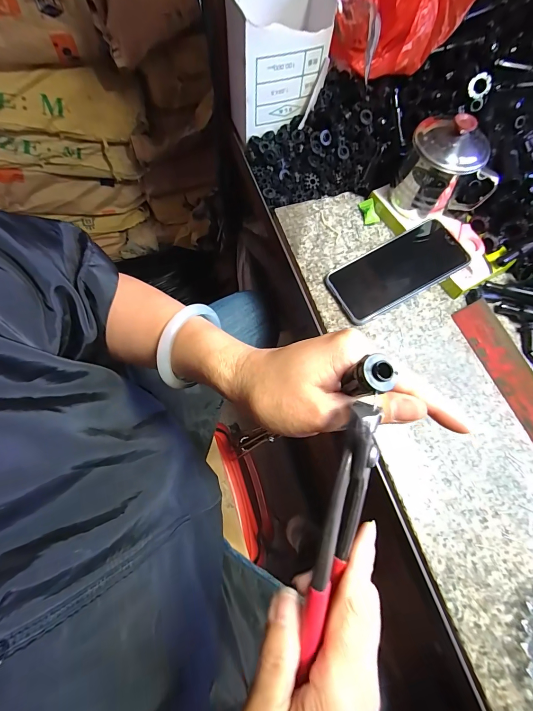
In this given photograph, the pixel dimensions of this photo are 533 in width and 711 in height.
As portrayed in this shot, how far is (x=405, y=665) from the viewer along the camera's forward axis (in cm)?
83.2

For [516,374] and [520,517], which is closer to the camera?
[520,517]

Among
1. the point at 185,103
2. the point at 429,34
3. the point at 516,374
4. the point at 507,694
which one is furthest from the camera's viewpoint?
the point at 185,103

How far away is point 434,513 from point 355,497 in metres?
0.191

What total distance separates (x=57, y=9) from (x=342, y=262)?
2.615 feet

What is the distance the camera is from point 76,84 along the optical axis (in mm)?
780

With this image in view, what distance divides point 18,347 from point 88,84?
0.927m

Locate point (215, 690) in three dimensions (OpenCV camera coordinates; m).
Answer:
(-0.047, 0.309, 0.297)

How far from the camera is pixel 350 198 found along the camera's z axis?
0.450 meters

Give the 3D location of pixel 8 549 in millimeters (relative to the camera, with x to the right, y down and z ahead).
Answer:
(-131, 98, 163)

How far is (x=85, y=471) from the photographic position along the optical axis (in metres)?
0.206

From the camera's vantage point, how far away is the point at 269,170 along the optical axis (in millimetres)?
463

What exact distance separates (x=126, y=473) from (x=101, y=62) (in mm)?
958

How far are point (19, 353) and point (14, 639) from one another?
0.144 m

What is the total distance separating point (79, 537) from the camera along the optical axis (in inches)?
7.34

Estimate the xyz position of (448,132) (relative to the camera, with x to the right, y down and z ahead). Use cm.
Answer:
(20.5, -25.2, 36.3)

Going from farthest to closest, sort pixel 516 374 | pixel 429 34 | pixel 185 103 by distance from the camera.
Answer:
1. pixel 185 103
2. pixel 429 34
3. pixel 516 374

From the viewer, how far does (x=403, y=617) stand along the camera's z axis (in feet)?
2.999

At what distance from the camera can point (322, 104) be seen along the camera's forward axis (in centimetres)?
44.7

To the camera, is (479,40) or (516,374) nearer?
(516,374)

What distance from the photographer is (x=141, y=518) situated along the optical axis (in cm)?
24.3

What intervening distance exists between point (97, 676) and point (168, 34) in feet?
3.438

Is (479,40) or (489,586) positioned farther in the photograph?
(479,40)
